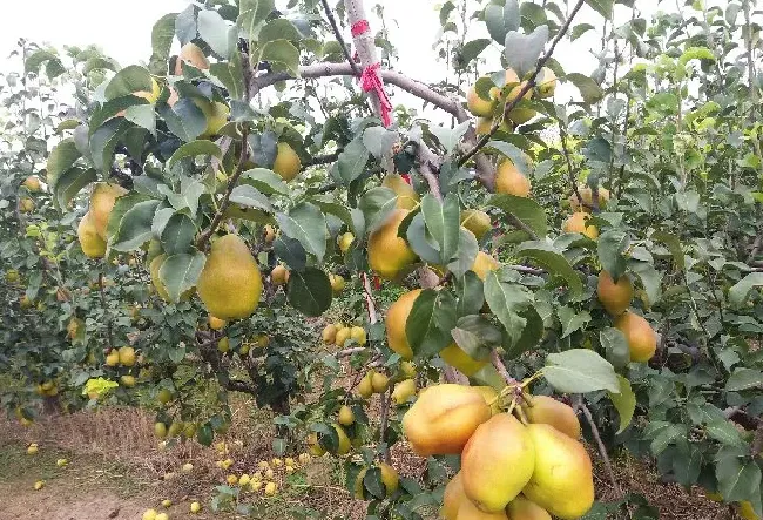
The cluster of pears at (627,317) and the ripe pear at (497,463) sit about fifty-seven centimetres from each other.
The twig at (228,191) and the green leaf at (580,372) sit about forty-three centimetres from each other.
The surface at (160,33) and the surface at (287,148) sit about twenty-five centimetres from each other.
